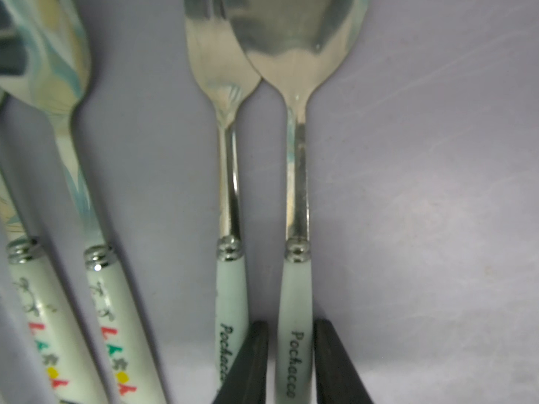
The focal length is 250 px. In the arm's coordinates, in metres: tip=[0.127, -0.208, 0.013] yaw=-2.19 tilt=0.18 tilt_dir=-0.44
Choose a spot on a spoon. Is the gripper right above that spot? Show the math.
Spoon: pixel (294, 11)
Where the gripper would land: (289, 329)
Offset right in the image ≈ 0.002 m
Offset up in the image ≈ 0.099 m
Image right, in the arm's axes = (cos(yaw), sin(yaw)) = (cos(-2.19), sin(-2.19)) = (-0.580, -0.814)
Image up, in the arm's axes = (-sin(yaw), cos(yaw)) = (0.814, -0.580)
Move = offset right * image right + offset up * image up = 0.002 * (-0.580, -0.814) + 0.099 * (0.814, -0.580) = (0.079, -0.059) m
Goal = tip + move = (0.127, -0.208) + (0.079, -0.059) = (0.206, -0.267) m
Distance to move = sqrt(0.079^2 + (-0.059)^2) = 0.099 m
Lined up (within 0.02 m)? 0.099 >= 0.02, so no
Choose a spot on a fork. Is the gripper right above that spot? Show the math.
Fork: pixel (227, 78)
Where the gripper would land: (289, 329)
Offset right in the image ≈ -0.017 m
Offset up in the image ≈ 0.085 m
Image right, in the arm's axes = (cos(yaw), sin(yaw)) = (cos(-2.19), sin(-2.19)) = (-0.580, -0.814)
Image up, in the arm's axes = (-sin(yaw), cos(yaw)) = (0.814, -0.580)
Move = offset right * image right + offset up * image up = -0.017 * (-0.580, -0.814) + 0.085 * (0.814, -0.580) = (0.079, -0.035) m
Goal = tip + move = (0.127, -0.208) + (0.079, -0.035) = (0.206, -0.243) m
Distance to move = sqrt(0.079^2 + (-0.035)^2) = 0.086 m
Lined up (within 0.02 m)? 0.086 >= 0.02, so no
